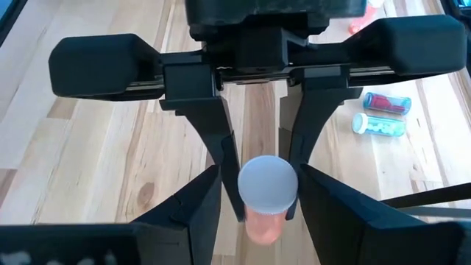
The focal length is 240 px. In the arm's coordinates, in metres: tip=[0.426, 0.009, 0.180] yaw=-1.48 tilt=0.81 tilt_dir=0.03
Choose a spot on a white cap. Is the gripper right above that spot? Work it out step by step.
White cap: at (267, 180)
Going straight down, the gripper lands at: (263, 173)
Offset right in the picture ≈ 0.001 m
Offset up in the picture ≈ -0.005 m
Picture right, in the arm's axes = (cos(yaw), sin(yaw)) = (cos(-1.48), sin(-1.48)) = (0.091, -0.996)
Picture up, in the arm's axes = (-sin(yaw), cos(yaw)) = (0.996, 0.091)
Move = offset right × picture right + offset up × picture up = 0.001 × (0.091, -0.996) + (-0.005) × (0.996, 0.091) = (-0.005, -0.001) m
New position = tip + move = (0.426, 0.009) + (-0.005, -0.001) = (0.421, 0.008) m
Length of the move = √((-0.005)² + (-0.001)²) = 0.005 m
Lined up (within 0.02 m)? 0.005 < 0.02, so yes
